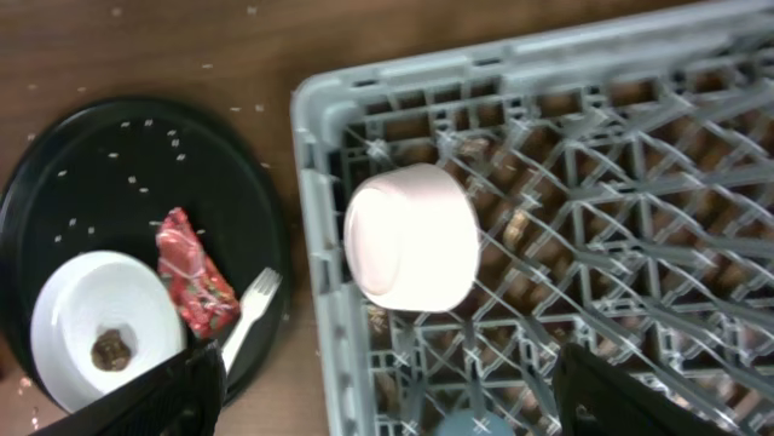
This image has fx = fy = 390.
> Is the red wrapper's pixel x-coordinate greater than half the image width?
no
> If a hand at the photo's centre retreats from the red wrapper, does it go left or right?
right
